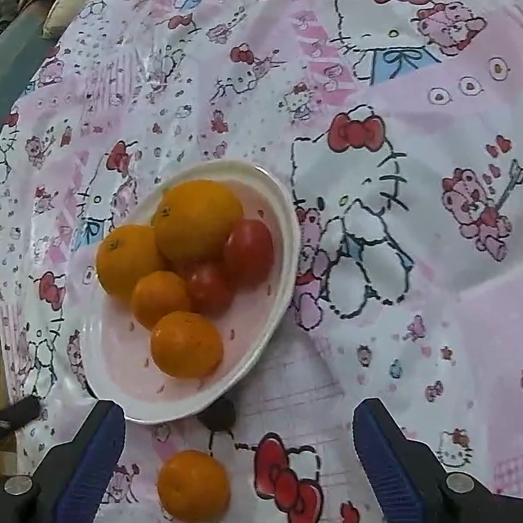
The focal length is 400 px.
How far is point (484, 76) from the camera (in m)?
0.170
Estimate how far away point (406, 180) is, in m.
0.192
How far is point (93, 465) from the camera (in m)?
0.090
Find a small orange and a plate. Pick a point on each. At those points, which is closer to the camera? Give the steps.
Small orange: pixel (159, 292), depth: about 25.1 cm
Plate: pixel (121, 370), depth: about 28.4 cm
Comparison: 25.1 < 28.4
Closer: small orange
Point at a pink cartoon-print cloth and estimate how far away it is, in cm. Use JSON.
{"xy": [504, 94], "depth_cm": 16.1}
